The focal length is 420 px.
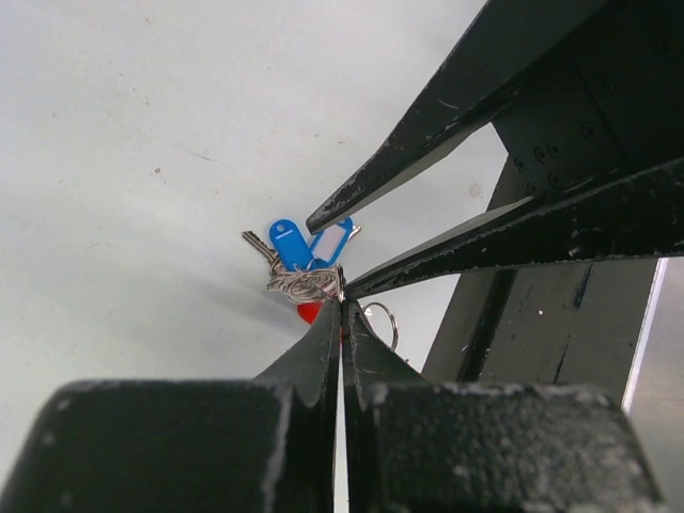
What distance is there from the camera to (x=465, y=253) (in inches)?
4.59

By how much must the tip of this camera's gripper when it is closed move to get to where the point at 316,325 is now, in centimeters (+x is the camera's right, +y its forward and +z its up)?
(-0.6, -3.0, -0.1)

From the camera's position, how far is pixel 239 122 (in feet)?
1.10

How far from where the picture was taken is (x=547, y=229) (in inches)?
4.08

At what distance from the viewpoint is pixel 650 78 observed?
79 mm

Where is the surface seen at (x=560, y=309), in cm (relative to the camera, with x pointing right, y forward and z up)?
(17.8, 34.4, -4.1)

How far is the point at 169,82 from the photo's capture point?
33.4cm

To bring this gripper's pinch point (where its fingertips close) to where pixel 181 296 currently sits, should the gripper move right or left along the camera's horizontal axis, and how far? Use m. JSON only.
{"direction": "left", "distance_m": 0.116}

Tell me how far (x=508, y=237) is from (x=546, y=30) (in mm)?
48

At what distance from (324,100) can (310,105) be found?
1.3cm

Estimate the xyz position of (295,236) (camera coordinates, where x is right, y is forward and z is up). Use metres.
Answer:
(-0.038, 0.319, 0.018)

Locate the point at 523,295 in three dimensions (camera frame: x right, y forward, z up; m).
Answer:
(0.146, 0.343, -0.029)

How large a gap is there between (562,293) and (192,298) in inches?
11.63

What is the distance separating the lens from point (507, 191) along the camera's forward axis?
36.9 centimetres

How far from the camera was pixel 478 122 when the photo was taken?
0.12 m

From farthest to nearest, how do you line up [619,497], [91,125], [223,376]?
[91,125] > [223,376] > [619,497]

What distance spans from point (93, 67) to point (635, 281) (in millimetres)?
484

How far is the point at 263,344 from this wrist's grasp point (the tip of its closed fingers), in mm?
167

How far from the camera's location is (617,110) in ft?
0.28

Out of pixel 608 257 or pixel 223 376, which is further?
pixel 223 376

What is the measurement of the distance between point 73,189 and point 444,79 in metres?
0.30

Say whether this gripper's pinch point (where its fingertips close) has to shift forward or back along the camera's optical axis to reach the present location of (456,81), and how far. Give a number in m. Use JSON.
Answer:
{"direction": "back", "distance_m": 0.044}

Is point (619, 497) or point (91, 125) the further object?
point (91, 125)

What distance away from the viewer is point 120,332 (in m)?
0.29

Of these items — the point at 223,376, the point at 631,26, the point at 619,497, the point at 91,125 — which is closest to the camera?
the point at 619,497

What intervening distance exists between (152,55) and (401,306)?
0.29 meters

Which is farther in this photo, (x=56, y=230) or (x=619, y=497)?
(x=56, y=230)
